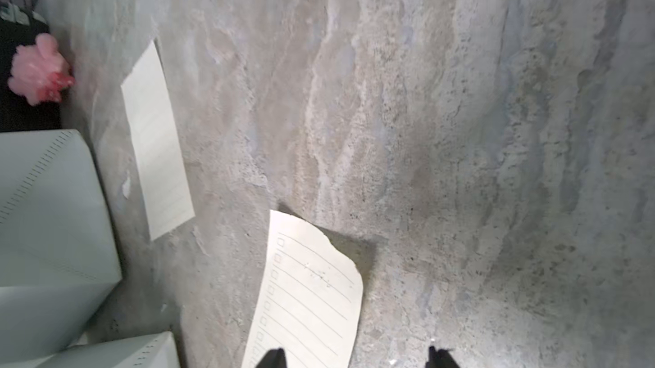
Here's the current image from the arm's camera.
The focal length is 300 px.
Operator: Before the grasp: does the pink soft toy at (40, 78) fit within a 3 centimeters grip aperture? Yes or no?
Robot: no
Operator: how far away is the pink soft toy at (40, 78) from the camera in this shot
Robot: 31.8 centimeters
